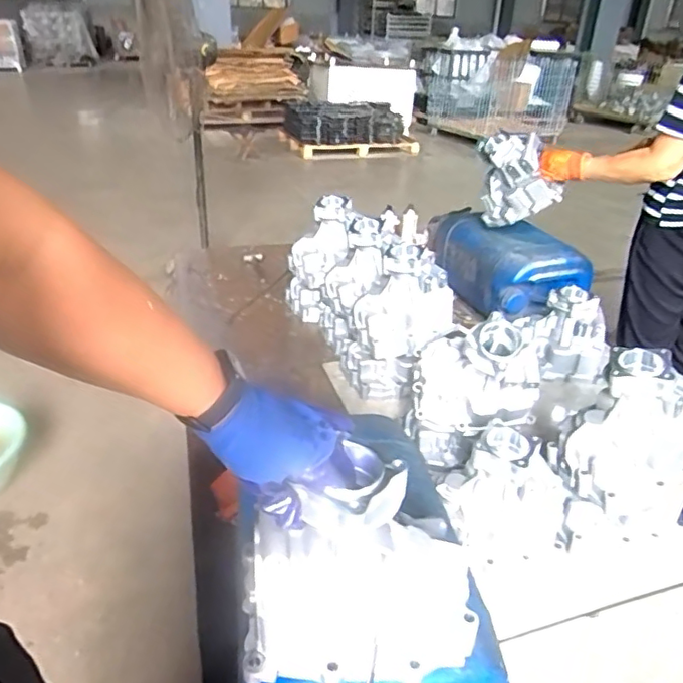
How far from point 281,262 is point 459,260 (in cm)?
59.7

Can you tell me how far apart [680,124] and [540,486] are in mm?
897

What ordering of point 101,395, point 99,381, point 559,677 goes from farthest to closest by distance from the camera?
point 101,395 → point 559,677 → point 99,381

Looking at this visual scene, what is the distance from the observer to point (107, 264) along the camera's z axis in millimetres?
347

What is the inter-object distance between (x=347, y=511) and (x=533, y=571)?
597mm

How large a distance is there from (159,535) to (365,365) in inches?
29.17

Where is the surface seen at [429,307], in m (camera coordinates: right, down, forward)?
(0.201, -0.077, 1.305)

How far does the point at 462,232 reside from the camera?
5.862 feet

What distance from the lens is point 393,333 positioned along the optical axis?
4.254 ft

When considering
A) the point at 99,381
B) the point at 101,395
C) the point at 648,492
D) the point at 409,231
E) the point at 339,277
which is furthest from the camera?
the point at 409,231

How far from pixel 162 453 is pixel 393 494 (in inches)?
57.21

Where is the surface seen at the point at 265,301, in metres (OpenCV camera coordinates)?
(-0.233, -0.122, 1.759)

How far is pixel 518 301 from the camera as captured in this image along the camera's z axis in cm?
160.6

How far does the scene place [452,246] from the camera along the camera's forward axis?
71.10 inches

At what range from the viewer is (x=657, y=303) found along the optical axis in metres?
1.53

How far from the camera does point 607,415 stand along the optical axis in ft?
3.03

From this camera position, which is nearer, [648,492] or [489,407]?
[648,492]

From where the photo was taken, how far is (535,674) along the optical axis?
783 mm

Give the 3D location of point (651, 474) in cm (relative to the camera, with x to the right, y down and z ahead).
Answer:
(48.8, 21.0, 90.1)

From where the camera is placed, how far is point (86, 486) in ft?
5.51

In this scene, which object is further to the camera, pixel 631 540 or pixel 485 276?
pixel 485 276

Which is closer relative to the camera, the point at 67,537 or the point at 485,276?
the point at 67,537

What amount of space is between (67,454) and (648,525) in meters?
1.62
